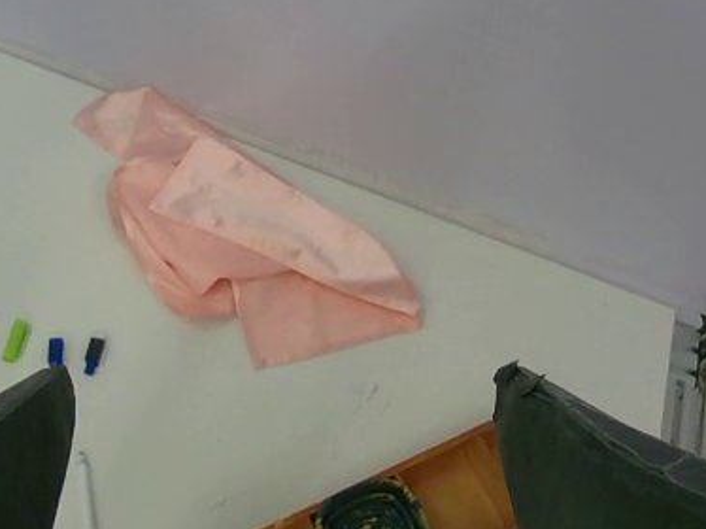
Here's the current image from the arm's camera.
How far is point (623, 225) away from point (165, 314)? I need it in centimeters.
Roughly 47.0cm
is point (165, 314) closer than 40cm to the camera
No
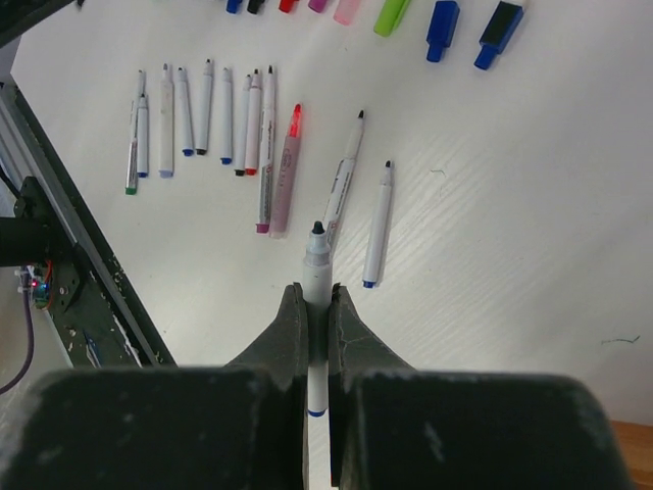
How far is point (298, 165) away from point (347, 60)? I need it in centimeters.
Roughly 8.4cm
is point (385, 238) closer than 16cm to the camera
No
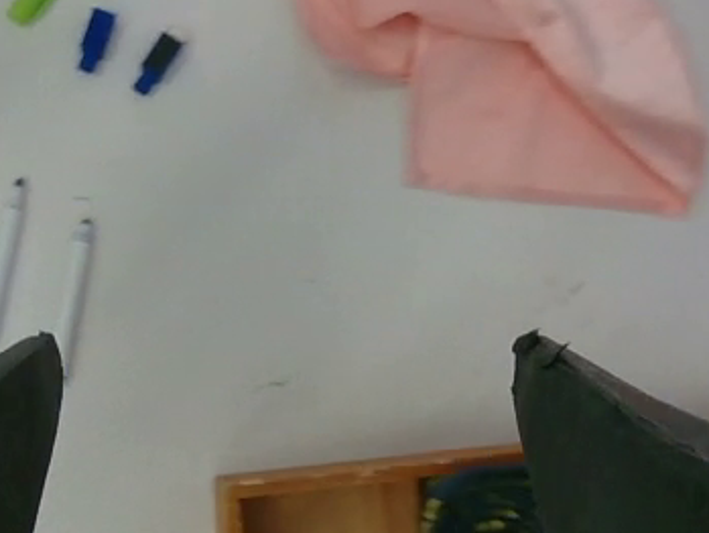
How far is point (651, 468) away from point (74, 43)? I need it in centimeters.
Roughly 39.3cm
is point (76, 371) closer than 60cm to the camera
Yes
